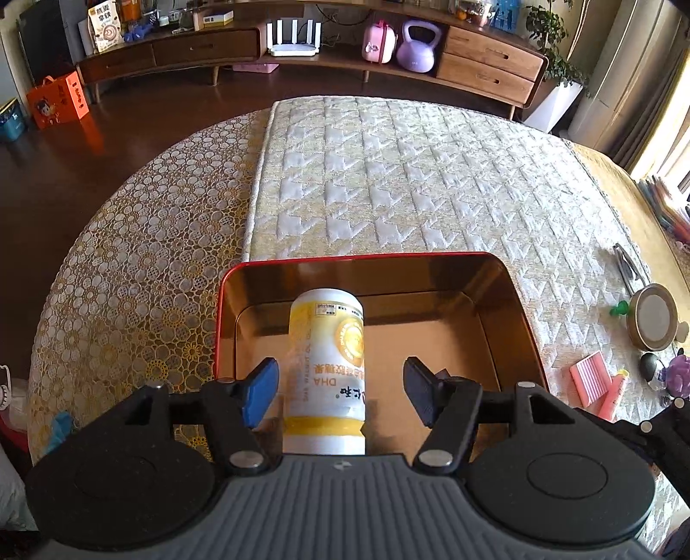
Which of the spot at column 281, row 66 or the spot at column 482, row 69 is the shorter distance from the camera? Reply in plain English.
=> Of the spot at column 482, row 69 and the spot at column 281, row 66, the one nearer the lens is the spot at column 482, row 69.
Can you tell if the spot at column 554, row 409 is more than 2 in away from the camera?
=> Yes
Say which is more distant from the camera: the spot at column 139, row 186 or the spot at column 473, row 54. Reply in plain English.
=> Comparing the spot at column 139, row 186 with the spot at column 473, row 54, the object at greater depth is the spot at column 473, row 54.
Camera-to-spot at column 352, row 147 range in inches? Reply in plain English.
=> The range from the camera to the spot at column 352, row 147 is 13.4 in.
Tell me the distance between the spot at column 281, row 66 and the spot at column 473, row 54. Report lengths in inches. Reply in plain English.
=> The vector from the spot at column 281, row 66 to the spot at column 473, row 54 has a length of 40.8 in.
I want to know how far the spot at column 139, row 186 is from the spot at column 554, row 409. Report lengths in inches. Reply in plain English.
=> Taking depth into account, the spot at column 139, row 186 and the spot at column 554, row 409 are 15.6 in apart.
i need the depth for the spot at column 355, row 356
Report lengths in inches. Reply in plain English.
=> From where the picture was taken, the spot at column 355, row 356 is about 6.8 in away.
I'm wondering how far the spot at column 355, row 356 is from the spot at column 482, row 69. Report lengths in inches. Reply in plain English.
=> The distance separating the spot at column 482, row 69 and the spot at column 355, row 356 is roughly 62.6 in.
